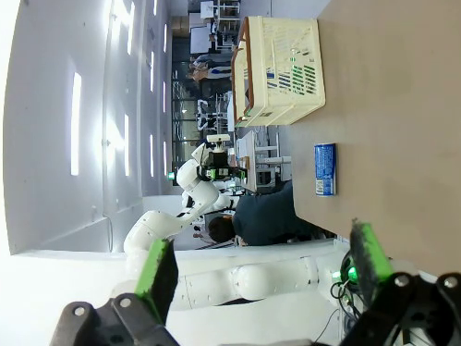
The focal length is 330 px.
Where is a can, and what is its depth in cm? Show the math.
Pixel: (324, 169)
Opposite edges: (325, 144), (325, 196)
Size in pixels = 196 - 144 = 52 px
Physical size ≈ 13.1 cm
Depth = focal length * physical size / size in pixels = 330 * 13.1 / 52 = 83.1 cm
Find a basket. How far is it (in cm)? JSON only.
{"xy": [281, 70], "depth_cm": 85.3}
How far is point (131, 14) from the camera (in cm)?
438.2
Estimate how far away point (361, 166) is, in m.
0.69
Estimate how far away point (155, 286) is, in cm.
10.3
